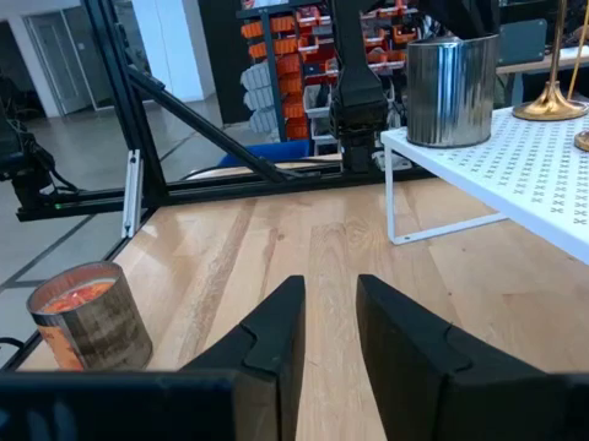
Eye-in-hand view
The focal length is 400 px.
Point (176, 27) or the tin at (452, 86), which one's closer? tin at (452, 86)
In terms of distance from the camera, by what margin does point (28, 52) exceed point (296, 262)? In mm, please. Leave out the unit. 4262
Is point (275, 91) or is point (252, 180) the farther one from the camera? point (275, 91)
Say which is nearer to the lens: point (167, 365) or point (525, 195). point (525, 195)
distance the tin at (452, 86) and point (176, 27)
In mm, please. Leave out the unit. 4909
